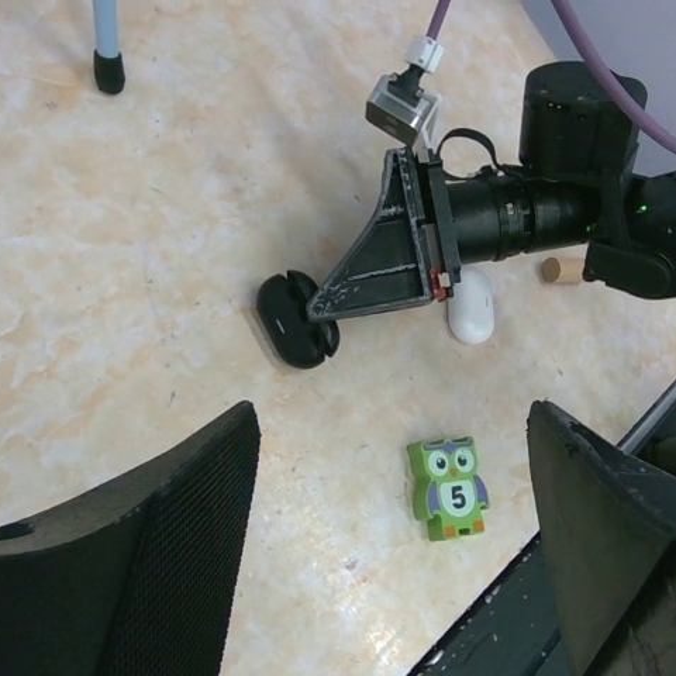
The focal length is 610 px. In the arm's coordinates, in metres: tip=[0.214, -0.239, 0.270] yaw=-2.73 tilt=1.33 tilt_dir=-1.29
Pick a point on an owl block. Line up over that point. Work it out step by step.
Owl block: pixel (448, 486)
Going straight down, the gripper lands at: (185, 532)
Offset right in the image ≈ 0.173 m
Offset up in the image ≈ 0.040 m
Image right, in the arm's axes = (cos(yaw), sin(yaw)) = (cos(-2.73), sin(-2.73)) = (-0.916, -0.400)
Image up, in the arm's axes = (-sin(yaw), cos(yaw)) = (0.400, -0.916)
Move = offset right * image right + offset up * image up = 0.173 * (-0.916, -0.400) + 0.040 * (0.400, -0.916) = (-0.142, -0.106) m
New position = tip + move = (0.214, -0.239) + (-0.142, -0.106) = (0.072, -0.345) m
Distance to move = sqrt((-0.142)^2 + (-0.106)^2) = 0.177 m
Already lined up (within 0.02 m)? 0.177 >= 0.02, so no
